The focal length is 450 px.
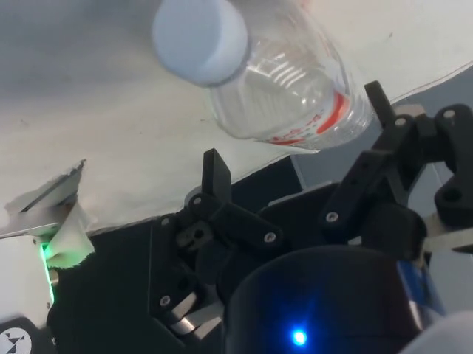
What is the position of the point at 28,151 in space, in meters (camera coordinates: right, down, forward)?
(-0.141, -0.023, 0.305)

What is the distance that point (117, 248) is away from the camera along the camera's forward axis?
91.8 centimetres

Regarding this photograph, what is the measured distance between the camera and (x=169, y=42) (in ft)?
0.517

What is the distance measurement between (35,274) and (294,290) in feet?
1.585

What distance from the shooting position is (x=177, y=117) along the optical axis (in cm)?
34.8

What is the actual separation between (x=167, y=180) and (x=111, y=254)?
15.40 inches

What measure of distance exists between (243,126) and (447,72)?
43.2cm

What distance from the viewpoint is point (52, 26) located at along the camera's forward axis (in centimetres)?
18.1

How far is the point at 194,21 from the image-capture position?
15.3 cm

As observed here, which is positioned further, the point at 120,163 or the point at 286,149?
the point at 286,149

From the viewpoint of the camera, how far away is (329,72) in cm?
21.0

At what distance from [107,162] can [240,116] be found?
0.772 ft

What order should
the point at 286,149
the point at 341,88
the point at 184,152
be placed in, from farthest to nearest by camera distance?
the point at 286,149
the point at 184,152
the point at 341,88

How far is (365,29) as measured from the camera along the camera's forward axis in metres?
0.309

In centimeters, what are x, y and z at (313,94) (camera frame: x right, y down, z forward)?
(3.4, -4.0, 20.2)

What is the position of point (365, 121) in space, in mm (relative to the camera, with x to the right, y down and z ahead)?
(86, -43, 304)

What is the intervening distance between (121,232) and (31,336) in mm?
462

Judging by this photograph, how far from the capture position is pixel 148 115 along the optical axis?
321mm

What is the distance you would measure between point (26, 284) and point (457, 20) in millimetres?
496

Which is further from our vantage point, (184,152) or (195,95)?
(184,152)

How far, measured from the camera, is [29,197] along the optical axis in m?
0.425

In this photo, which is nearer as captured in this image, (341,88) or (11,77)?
(11,77)

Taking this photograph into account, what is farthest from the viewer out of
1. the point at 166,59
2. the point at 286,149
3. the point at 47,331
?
the point at 286,149
